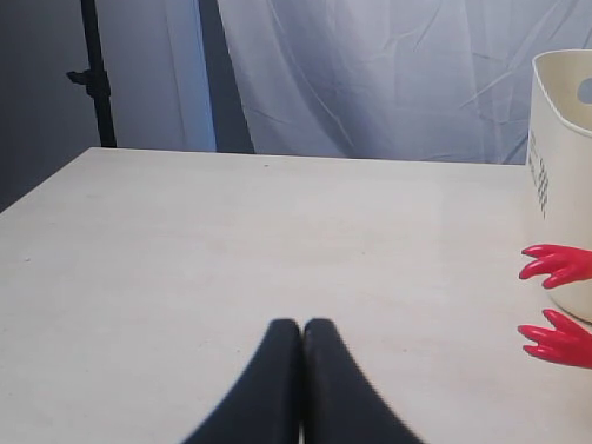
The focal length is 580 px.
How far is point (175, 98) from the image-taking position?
1.09 meters

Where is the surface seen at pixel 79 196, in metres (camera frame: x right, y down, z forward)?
(-0.237, -0.028, 0.636)

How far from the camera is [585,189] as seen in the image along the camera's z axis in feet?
1.22

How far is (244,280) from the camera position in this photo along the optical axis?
48.4cm

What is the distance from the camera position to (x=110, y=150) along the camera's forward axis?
0.75m

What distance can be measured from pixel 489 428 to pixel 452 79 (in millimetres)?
555

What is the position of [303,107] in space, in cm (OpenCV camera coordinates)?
(1.2, -18.7, 94.5)

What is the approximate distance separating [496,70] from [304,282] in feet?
1.50

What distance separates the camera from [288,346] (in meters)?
0.10

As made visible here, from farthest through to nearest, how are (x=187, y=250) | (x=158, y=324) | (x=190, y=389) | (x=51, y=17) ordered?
(x=51, y=17) > (x=187, y=250) > (x=158, y=324) > (x=190, y=389)

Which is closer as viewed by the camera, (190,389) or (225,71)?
(190,389)

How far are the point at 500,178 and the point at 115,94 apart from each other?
78.8cm

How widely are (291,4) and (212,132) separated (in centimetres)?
32.4

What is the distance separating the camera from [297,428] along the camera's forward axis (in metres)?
0.09

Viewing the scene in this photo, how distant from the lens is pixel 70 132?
1240 millimetres

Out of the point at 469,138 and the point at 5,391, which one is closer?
the point at 5,391

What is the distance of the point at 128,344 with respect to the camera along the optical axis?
421 millimetres
